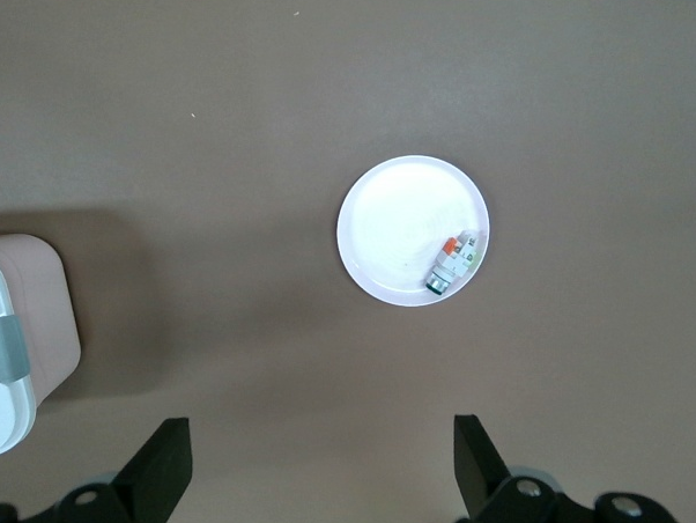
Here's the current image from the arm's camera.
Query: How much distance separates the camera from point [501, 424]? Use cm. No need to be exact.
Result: around 62 cm
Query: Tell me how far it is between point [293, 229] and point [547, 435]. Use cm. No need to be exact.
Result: around 45 cm
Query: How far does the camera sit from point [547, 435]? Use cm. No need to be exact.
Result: around 62 cm
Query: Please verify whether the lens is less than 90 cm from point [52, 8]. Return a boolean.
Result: true
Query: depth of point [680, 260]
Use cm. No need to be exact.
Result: around 56 cm
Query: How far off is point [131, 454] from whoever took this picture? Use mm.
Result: around 633 mm
